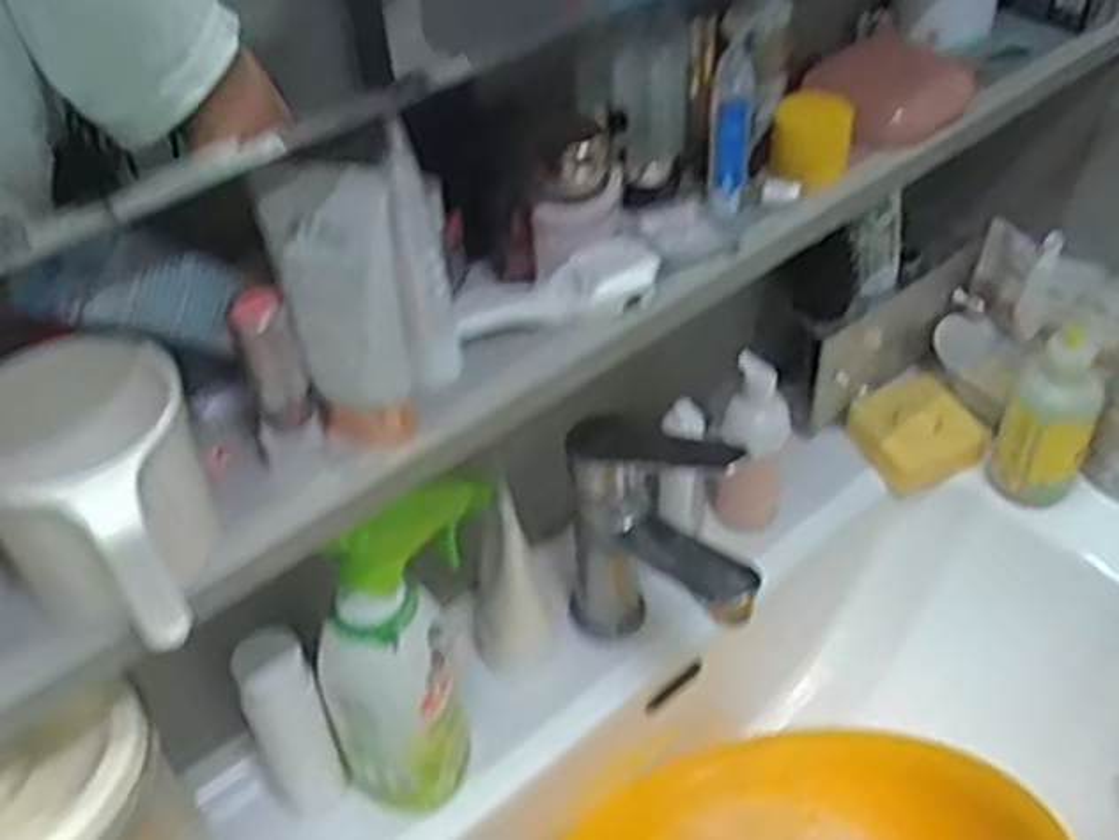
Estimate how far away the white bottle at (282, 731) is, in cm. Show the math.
Opposite edges: (256, 630), (317, 813)
Real size ≈ 10.8 cm
Size in pixels = √((317 − 256)² + (813 − 630)²) = 193 px
Focal length ≈ 1100 px
Depth = focal length × real size / size in pixels = 1100 × 10.8 / 193 = 61.6 cm
